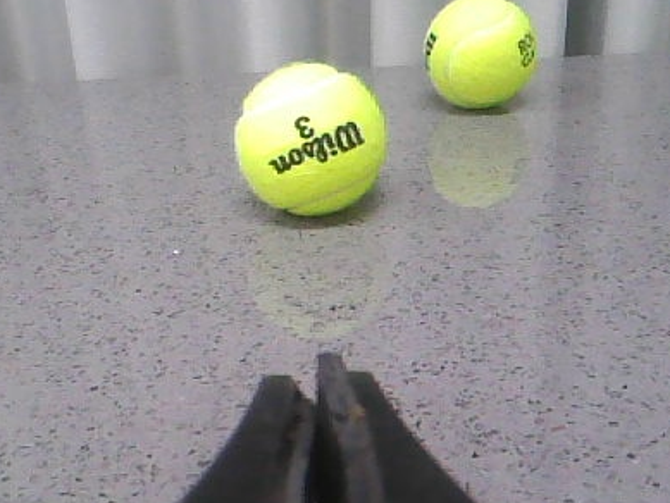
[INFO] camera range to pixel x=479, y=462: 9.1 in
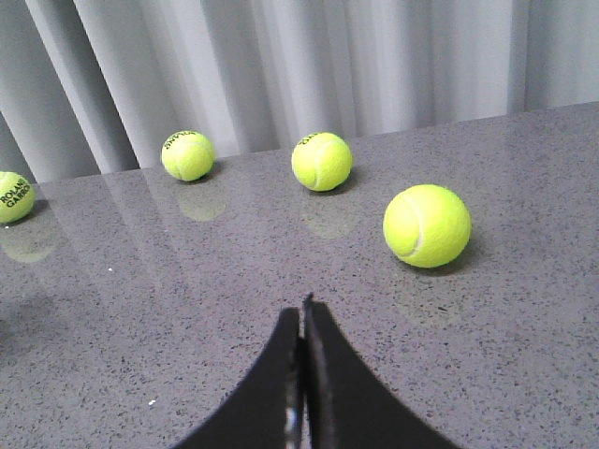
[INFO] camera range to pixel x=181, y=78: 26.0 in
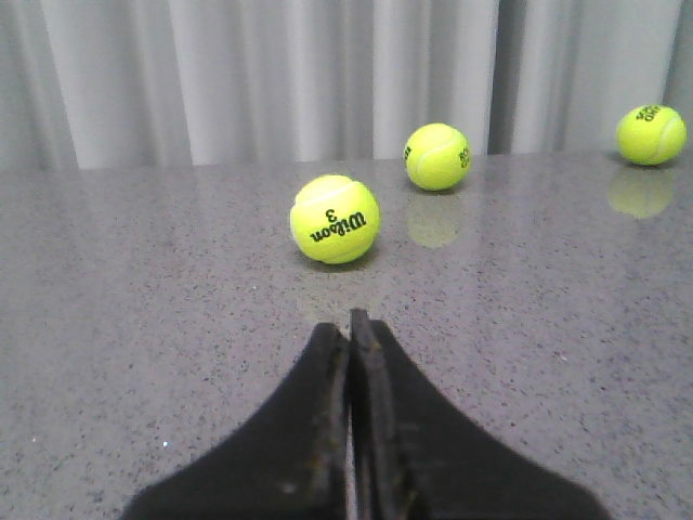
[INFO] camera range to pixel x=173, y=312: 14.2 in
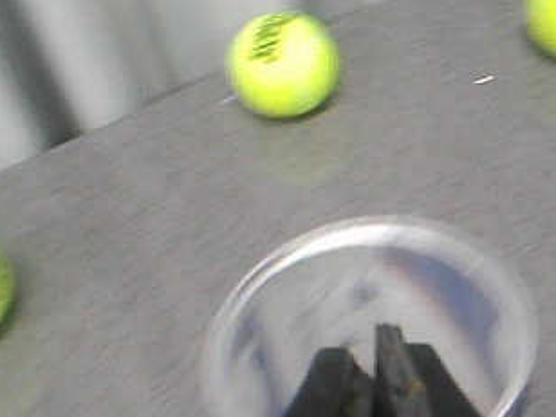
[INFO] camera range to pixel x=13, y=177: 23.9 in
